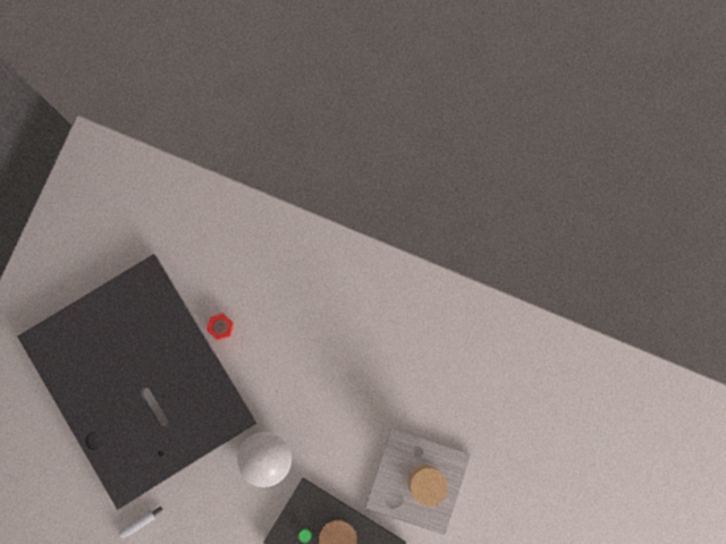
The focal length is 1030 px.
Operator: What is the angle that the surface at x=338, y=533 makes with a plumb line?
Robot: 90°
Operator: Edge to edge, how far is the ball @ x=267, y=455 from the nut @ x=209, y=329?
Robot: 4.3 in
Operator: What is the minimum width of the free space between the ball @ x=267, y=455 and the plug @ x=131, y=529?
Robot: 3.7 in
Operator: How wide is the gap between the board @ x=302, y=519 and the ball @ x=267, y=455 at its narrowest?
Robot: 0.7 in
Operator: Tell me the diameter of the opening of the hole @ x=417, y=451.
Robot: 0.4 in
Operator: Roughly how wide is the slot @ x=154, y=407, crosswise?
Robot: 0.4 in
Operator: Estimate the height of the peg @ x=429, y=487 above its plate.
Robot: 2.6 in
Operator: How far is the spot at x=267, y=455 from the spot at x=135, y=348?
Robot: 7.4 in
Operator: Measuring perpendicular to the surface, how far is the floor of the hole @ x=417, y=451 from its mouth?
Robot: 0.3 in
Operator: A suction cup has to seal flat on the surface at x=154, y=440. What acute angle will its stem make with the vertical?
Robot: 0°
